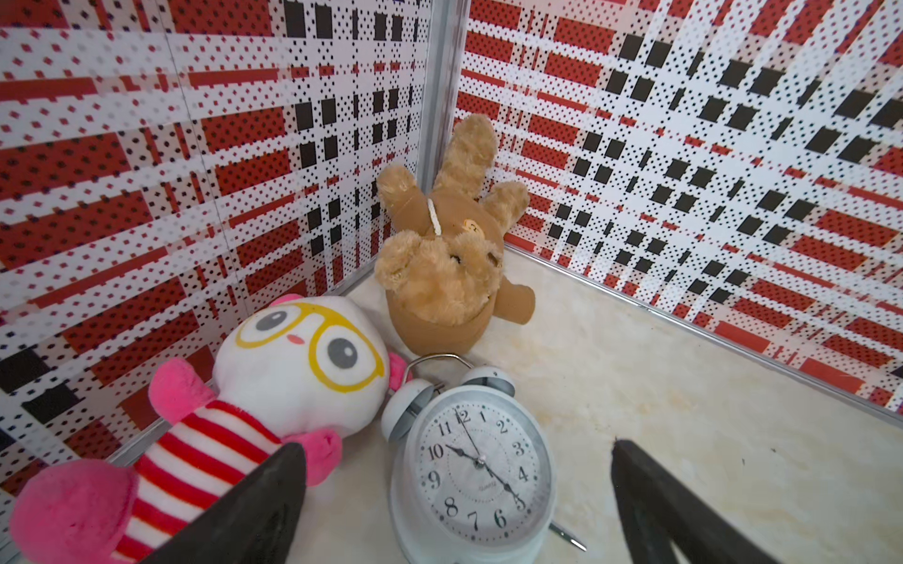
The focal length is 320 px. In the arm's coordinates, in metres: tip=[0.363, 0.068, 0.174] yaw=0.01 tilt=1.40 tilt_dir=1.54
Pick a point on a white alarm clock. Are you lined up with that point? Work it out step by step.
White alarm clock: at (481, 469)
Where the gripper would land if it went straight down: below the picture
Gap right in the picture ≈ 0.041 m
Gap up in the picture ≈ 0.053 m
Picture right, in the arm's axes = (cos(yaw), sin(yaw)) = (cos(0.01), sin(0.01)) = (1.000, 0.010)
Picture up, in the arm's axes = (-sin(yaw), cos(yaw)) = (-0.010, 1.000)
Move = gap right × picture right + gap up × picture up = 0.041 × (1.000, 0.010) + 0.053 × (-0.010, 1.000) = (0.040, 0.053) m
New position = tip + move = (0.363, 0.068) + (0.040, 0.053) = (0.403, 0.121) m
Distance to move = √(0.040² + 0.053²) = 0.066 m
Lined up (within 0.02 m)? 0.066 ≥ 0.02, so no
